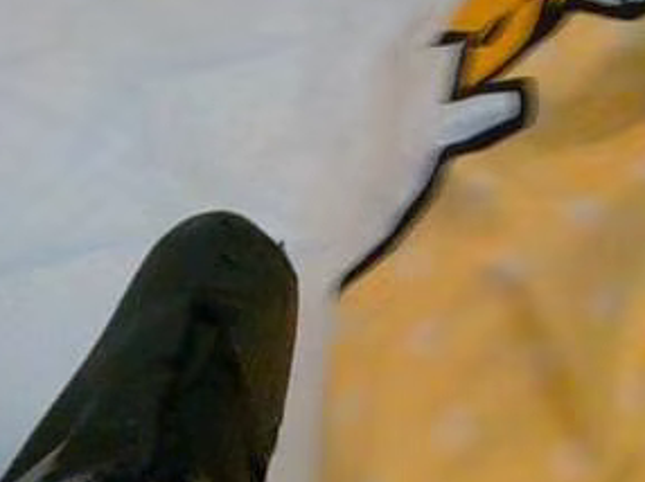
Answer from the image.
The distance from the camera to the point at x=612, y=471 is 22.4 centimetres.
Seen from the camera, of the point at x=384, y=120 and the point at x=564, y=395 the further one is the point at x=384, y=120.
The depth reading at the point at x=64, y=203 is 33.6 centimetres.
